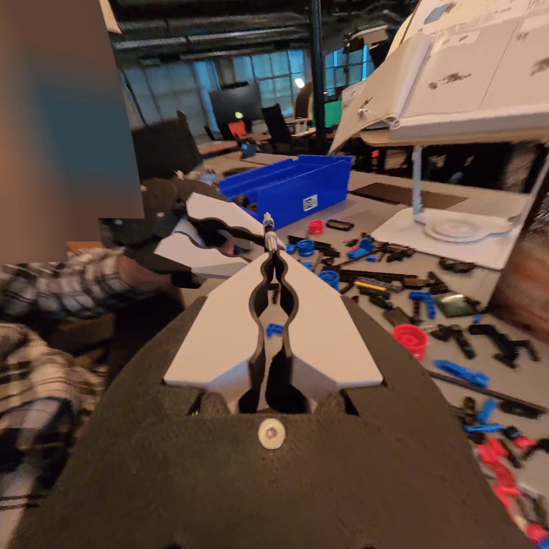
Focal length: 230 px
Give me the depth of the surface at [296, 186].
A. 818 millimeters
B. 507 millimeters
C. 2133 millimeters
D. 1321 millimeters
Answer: B. 507 millimeters
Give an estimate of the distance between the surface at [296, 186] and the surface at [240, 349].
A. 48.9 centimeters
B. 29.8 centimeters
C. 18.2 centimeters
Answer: A. 48.9 centimeters
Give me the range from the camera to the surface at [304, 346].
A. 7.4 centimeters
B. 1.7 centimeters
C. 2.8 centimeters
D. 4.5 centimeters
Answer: A. 7.4 centimeters
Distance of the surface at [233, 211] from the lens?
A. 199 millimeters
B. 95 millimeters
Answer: A. 199 millimeters
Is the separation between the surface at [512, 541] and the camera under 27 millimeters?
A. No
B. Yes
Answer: A. No
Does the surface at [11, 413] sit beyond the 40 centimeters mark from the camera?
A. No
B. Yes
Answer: A. No
